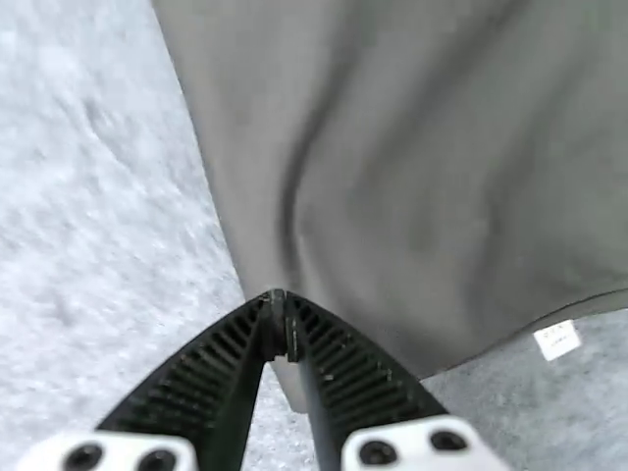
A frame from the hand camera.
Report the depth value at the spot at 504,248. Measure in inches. Approximately 7.1 in
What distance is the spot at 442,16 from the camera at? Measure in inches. Approximately 6.6 in
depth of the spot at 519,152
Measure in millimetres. Approximately 176 mm
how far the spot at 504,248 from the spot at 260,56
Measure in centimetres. Approximately 12.2 cm
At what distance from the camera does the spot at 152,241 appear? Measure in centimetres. Approximately 17.8 cm
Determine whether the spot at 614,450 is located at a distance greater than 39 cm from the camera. No
